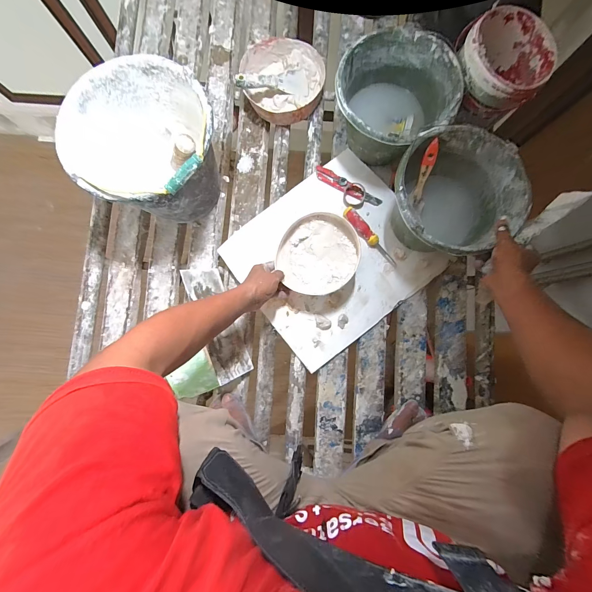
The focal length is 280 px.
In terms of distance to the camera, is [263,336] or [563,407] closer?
[563,407]

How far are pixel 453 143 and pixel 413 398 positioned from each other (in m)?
0.56

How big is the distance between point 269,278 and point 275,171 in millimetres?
338

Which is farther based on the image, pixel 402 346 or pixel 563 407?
pixel 402 346

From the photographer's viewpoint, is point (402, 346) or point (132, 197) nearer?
point (132, 197)

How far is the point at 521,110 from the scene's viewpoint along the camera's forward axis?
1483 millimetres

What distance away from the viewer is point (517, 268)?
446 millimetres

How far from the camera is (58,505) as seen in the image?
163 millimetres

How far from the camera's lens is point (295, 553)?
0.22 meters

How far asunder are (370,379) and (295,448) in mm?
234

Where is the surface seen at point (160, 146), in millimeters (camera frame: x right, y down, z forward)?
(-321, -355, 661)

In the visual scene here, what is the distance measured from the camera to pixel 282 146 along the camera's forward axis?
2.364ft

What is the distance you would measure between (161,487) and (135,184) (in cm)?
65.7

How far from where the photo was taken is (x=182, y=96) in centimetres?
55.8

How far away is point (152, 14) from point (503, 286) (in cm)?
107.6

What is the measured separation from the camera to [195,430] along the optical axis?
30.3cm

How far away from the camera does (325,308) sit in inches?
26.20

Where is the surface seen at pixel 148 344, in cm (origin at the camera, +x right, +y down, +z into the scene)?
(-17.4, 5.8, 32.9)

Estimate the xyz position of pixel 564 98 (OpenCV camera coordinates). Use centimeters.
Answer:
(122.1, -89.7, 126.8)

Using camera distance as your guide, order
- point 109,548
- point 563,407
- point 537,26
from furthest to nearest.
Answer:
point 537,26
point 563,407
point 109,548

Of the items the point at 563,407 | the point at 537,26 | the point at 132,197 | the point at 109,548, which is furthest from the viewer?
the point at 537,26

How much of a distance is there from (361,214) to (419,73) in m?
0.31

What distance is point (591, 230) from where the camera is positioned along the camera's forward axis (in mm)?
1045
